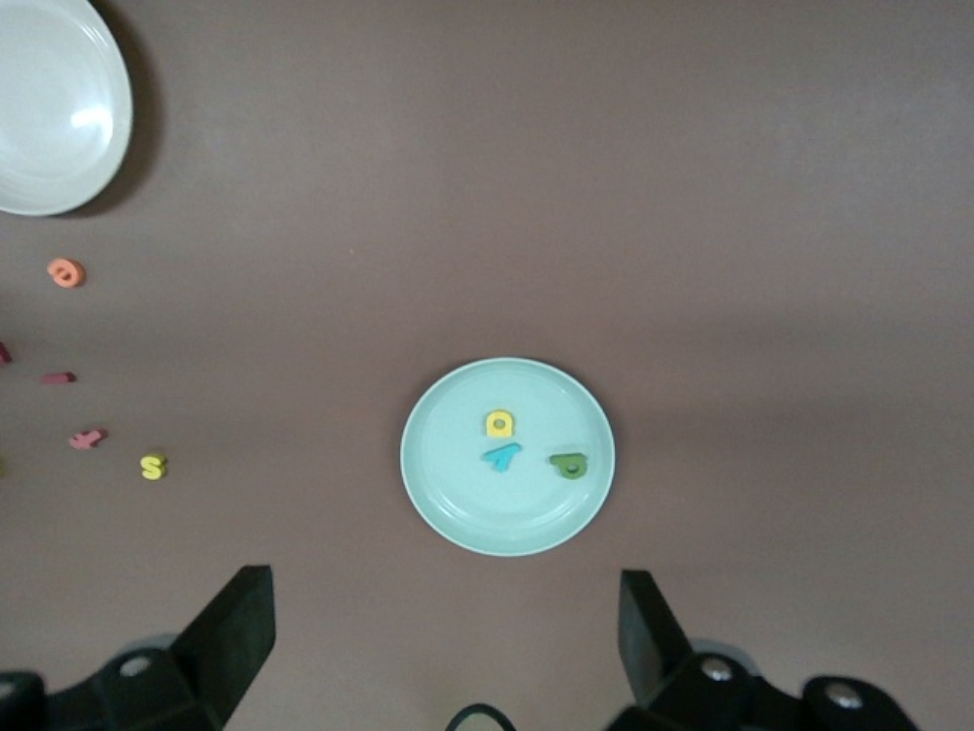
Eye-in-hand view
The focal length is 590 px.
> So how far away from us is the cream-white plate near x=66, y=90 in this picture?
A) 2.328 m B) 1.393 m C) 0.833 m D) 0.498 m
D) 0.498 m
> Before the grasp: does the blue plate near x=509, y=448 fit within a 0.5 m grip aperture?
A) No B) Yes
B) Yes
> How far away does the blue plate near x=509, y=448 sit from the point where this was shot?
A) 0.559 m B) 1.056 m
A) 0.559 m
